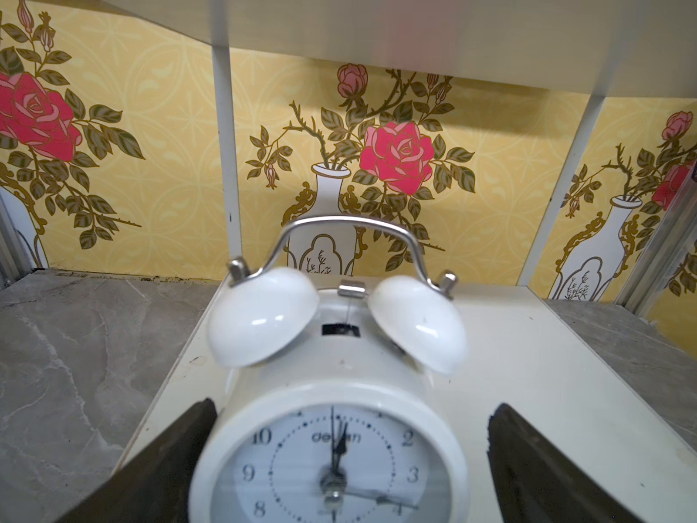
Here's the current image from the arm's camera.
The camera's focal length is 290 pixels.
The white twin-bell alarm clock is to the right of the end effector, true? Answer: No.
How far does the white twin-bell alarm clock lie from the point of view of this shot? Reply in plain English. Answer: That's 7.7 cm.
